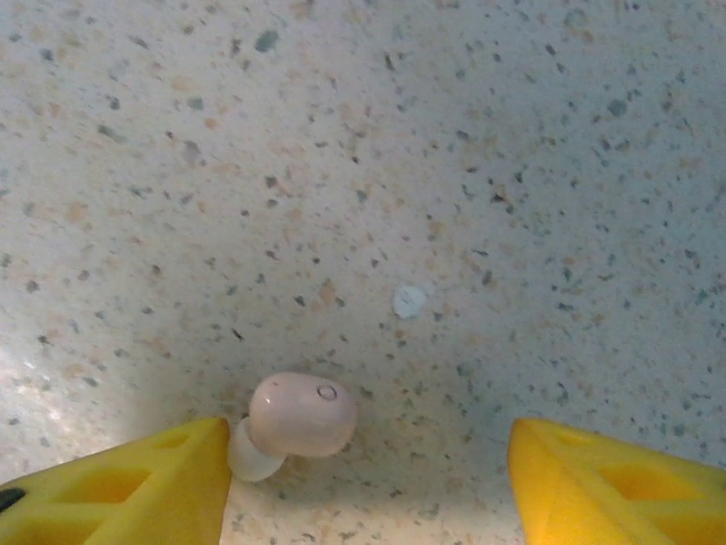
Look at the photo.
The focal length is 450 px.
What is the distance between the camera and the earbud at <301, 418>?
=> 8.7 centimetres
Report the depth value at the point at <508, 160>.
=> 10.5 centimetres
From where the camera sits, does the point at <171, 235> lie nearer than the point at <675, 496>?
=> no
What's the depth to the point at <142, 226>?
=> 9.0 centimetres
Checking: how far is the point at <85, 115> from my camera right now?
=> 8.8 centimetres
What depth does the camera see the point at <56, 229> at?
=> 8.7 centimetres
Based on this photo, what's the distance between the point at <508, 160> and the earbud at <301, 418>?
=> 7.4 centimetres
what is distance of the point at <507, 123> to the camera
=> 10.4 centimetres
